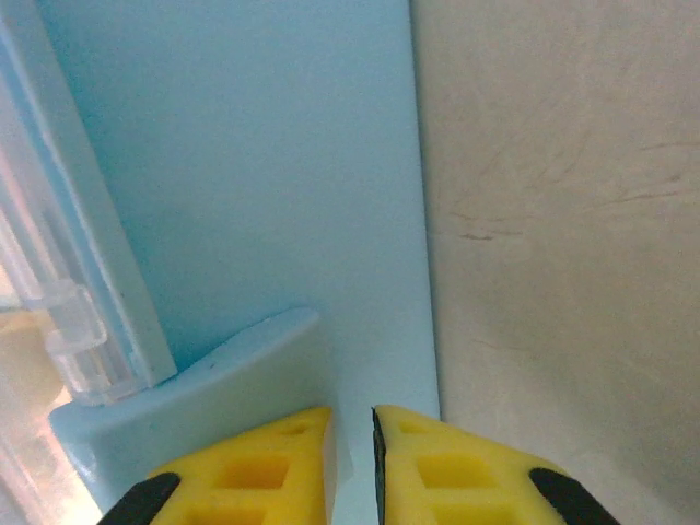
In camera coordinates, point <310, 189> has a depth of 9.2 centimetres.
In camera coordinates, point <473, 33> has a depth of 7.7 centimetres.
In camera coordinates, point <416, 255> has a depth of 11.0 centimetres.
In camera coordinates, point <131, 127> has a depth of 7.3 centimetres.
